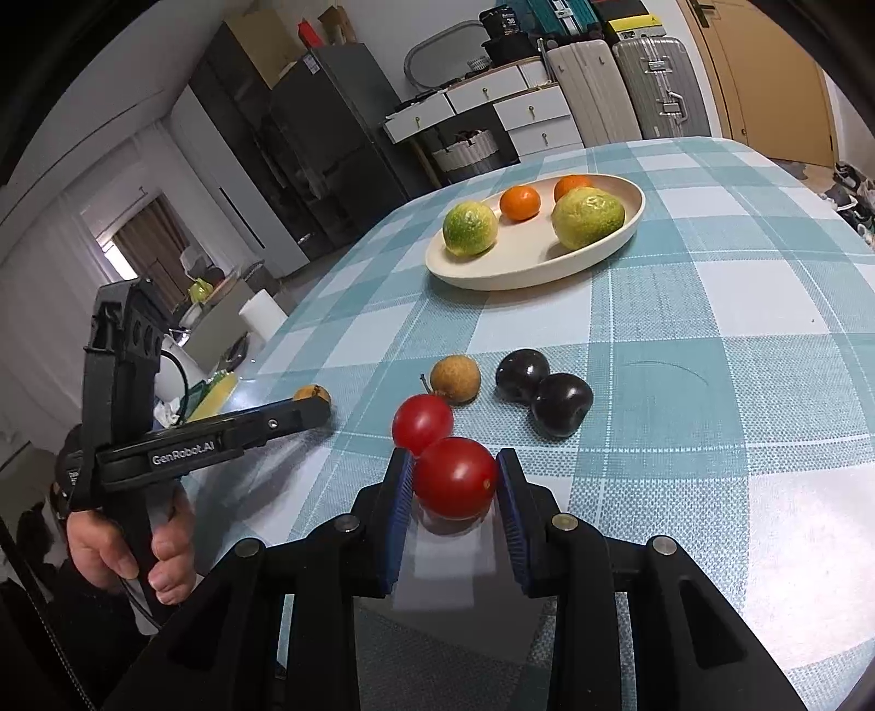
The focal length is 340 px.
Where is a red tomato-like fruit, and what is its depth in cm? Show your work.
Location: (457, 472)
Opposite edges: (446, 518), (462, 437)
Apparent size = √((462 − 446)² + (518 − 437)²) = 83 px
Physical size ≈ 3.0 cm
Distance = focal length × physical size / apparent size = 340 × 3.0 / 83 = 12.3 cm
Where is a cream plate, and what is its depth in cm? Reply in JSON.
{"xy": [526, 255], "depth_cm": 25.9}
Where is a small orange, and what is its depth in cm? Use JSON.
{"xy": [520, 200], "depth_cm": 29.3}
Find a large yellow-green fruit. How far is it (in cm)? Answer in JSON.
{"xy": [584, 215], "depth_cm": 18.8}
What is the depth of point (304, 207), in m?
2.506
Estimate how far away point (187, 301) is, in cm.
130.6
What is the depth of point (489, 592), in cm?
10.8
